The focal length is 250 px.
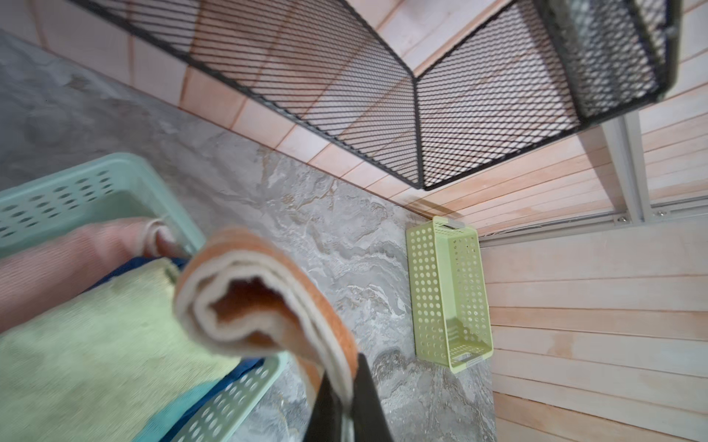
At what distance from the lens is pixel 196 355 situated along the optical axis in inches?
9.66

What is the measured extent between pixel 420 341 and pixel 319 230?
32.0 centimetres

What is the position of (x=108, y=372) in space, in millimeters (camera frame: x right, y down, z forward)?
(-198, 113, 206)

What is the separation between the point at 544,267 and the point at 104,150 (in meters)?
0.999

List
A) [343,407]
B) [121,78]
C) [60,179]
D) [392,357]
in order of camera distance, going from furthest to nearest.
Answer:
[392,357] → [121,78] → [60,179] → [343,407]

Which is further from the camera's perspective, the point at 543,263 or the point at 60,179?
the point at 543,263

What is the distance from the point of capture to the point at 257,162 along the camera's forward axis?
388 millimetres

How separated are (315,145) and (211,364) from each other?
31.5cm

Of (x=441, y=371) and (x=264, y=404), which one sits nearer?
(x=264, y=404)

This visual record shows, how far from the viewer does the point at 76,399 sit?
0.198m

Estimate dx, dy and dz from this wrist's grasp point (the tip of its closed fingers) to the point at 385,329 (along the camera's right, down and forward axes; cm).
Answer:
(7.7, 14.1, 40.4)

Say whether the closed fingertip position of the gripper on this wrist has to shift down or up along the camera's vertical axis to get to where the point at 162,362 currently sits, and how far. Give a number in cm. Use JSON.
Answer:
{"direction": "down", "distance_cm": 6.6}

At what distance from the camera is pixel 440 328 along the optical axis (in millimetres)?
498

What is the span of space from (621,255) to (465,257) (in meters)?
0.380

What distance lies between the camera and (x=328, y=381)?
8.0 centimetres

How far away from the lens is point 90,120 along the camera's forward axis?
0.895 ft

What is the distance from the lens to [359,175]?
1.627 ft

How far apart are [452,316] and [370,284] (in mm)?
309

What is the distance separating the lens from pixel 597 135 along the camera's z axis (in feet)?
1.271

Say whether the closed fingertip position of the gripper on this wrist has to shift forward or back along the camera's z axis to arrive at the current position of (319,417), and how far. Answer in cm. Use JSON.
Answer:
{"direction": "back", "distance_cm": 2.8}

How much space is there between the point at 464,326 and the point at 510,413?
342 mm

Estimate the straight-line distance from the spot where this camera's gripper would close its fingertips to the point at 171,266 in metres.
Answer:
0.205

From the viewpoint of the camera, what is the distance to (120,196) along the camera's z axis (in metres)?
0.268

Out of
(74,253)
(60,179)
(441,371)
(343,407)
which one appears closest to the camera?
(343,407)

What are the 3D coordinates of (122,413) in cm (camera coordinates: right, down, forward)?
(-19.1, 14.9, 21.1)

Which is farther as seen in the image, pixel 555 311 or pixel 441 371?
pixel 555 311

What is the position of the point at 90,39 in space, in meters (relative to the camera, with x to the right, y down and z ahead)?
(-0.260, -0.178, 0.252)
